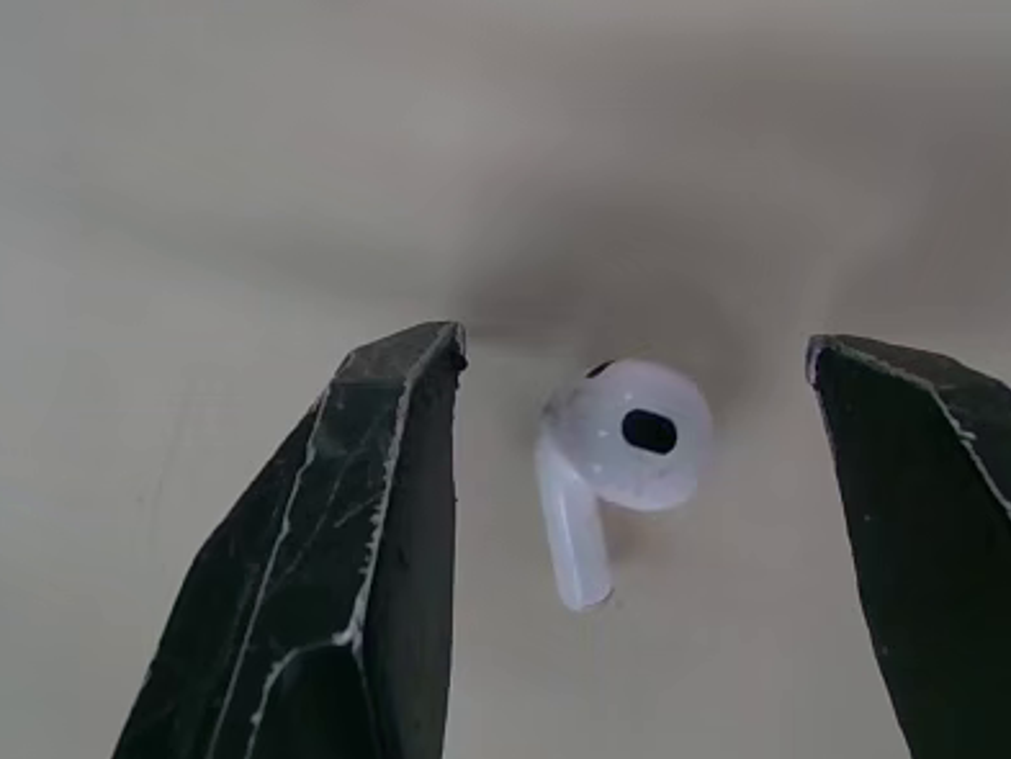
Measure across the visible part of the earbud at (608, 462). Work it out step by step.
Actual size ≈ 2.3 cm
Edge pixels: (549, 534), (680, 375)
Size in the image = √((680 - 549)² + (534 - 375)²) = 206 px
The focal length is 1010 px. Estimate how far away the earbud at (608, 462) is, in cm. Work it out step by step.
Depth = focal length × actual size / size in the image = 1010 × 2.3 / 206 = 11.3 cm
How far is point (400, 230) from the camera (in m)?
0.11
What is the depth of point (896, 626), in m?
0.08
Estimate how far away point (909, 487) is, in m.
0.08
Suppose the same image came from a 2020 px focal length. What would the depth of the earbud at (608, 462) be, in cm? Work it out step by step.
Depth = focal length × actual size / size in the image = 2020 × 2.3 / 206 = 22.6 cm
